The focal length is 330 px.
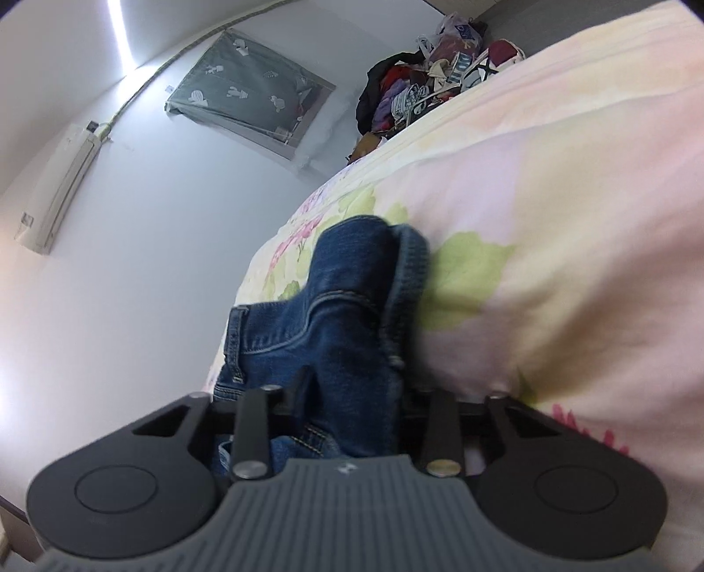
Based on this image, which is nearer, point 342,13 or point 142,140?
point 142,140

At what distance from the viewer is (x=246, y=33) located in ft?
6.42

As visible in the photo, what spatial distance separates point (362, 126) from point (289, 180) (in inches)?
26.32

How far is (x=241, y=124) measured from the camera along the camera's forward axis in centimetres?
201.4

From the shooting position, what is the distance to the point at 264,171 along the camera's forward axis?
208.5 centimetres

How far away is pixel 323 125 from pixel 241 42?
1.05 m

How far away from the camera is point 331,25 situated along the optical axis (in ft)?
7.31

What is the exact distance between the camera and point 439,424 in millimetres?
75

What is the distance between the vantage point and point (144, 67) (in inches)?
66.28

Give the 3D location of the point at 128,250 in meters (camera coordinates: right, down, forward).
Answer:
(-1.383, -0.286, 1.694)

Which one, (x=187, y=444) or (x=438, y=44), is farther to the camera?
(x=438, y=44)

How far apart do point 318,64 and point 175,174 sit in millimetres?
1465

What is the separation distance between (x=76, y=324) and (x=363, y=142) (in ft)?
7.26

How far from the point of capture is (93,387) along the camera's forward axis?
1523 mm

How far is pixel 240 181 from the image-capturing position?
2013mm

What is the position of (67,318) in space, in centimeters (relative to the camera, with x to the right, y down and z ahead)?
(-178.3, 14.0, 149.8)

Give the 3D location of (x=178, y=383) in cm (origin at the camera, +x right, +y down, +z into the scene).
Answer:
(-104.0, 52.8, 174.4)

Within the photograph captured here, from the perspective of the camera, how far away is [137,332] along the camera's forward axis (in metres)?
1.68

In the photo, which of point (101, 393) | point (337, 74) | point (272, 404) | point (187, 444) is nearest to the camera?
point (187, 444)

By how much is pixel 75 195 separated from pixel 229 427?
244.8cm

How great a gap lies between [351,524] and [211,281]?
2.04 metres

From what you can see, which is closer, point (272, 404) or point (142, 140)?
point (272, 404)

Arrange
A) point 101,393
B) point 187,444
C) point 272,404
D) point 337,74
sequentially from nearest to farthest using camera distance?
point 187,444, point 272,404, point 101,393, point 337,74
